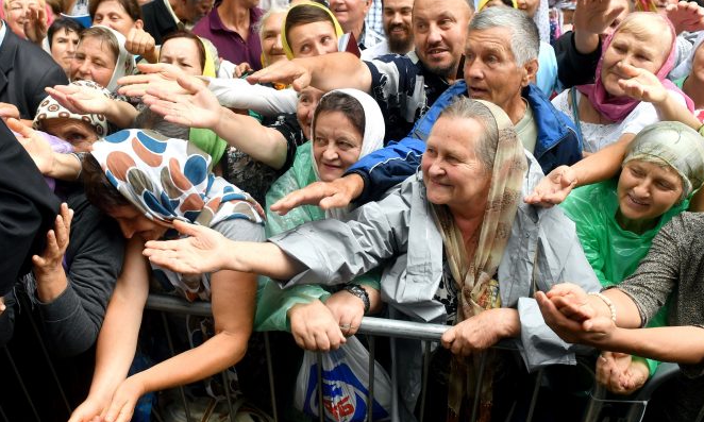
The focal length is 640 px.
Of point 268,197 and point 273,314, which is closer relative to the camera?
point 273,314

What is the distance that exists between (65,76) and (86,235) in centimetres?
145

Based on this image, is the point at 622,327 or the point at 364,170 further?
the point at 364,170

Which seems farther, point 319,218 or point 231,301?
point 319,218

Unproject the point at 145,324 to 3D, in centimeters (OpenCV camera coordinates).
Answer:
(-82, 45, 249)

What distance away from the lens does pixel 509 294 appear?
2.26 metres

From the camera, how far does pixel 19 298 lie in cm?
235

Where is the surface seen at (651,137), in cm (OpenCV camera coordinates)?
(111, -27, 245)

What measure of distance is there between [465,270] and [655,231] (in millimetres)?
763

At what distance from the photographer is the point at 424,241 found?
2276 millimetres

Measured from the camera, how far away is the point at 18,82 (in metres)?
3.17

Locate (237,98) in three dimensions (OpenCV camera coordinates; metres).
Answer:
(-0.56, -0.55, 3.07)

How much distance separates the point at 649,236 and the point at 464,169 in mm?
810

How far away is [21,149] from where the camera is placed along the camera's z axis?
5.44 feet

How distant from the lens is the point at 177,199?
2246 mm

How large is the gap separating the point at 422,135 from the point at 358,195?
2.05 ft

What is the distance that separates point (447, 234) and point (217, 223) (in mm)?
841

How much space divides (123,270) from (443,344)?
1193mm

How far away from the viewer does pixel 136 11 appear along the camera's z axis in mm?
4422

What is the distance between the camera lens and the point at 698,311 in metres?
2.21

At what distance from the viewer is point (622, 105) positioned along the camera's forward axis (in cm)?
320
